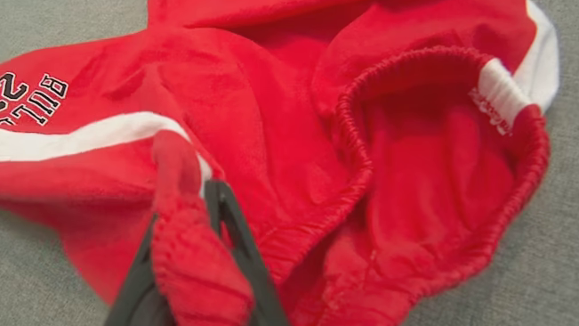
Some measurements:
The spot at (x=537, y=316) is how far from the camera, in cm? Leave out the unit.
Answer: 15.7
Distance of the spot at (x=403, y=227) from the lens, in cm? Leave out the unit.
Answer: 16.3
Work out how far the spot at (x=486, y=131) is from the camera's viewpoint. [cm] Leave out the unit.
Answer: 17.8
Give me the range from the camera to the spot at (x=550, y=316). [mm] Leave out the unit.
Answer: 157
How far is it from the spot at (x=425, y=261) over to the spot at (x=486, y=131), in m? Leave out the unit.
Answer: 0.056
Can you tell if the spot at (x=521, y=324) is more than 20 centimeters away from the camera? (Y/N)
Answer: N
